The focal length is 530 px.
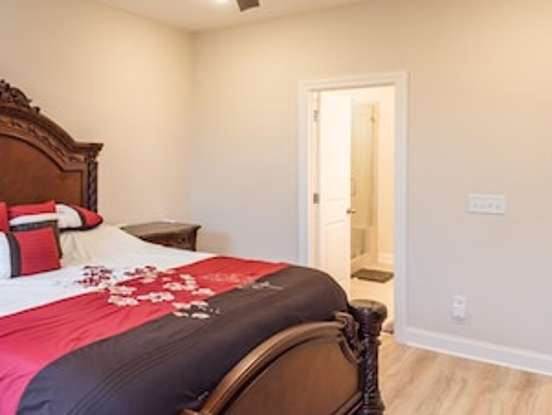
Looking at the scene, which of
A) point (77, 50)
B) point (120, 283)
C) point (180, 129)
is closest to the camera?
point (120, 283)

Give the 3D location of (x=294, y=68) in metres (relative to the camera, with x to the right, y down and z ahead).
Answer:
(0.14, -1.24, 4.83)

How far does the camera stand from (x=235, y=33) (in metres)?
5.08

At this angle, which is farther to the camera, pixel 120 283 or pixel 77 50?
pixel 77 50

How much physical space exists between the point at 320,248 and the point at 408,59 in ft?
5.81

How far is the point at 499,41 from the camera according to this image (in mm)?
4161

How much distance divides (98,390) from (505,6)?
12.7 feet

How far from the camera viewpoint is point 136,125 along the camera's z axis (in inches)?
183

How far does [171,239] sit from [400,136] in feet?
6.50

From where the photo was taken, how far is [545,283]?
13.8 ft

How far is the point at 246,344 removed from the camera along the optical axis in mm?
2101

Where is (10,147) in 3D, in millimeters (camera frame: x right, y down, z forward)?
(-1785, -394, 3300)

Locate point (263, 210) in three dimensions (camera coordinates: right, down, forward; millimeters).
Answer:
(-152, 17, 5096)

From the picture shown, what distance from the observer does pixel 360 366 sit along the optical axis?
3.08 meters

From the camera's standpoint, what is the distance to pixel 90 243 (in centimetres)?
338

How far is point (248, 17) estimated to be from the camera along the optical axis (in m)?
4.83

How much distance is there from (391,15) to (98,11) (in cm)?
236

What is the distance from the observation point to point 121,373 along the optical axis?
1589mm

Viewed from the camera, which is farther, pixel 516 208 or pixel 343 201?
pixel 343 201

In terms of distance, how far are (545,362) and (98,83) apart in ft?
12.5

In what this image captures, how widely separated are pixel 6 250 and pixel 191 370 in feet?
4.50

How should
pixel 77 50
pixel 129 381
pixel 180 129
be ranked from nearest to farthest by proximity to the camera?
pixel 129 381, pixel 77 50, pixel 180 129
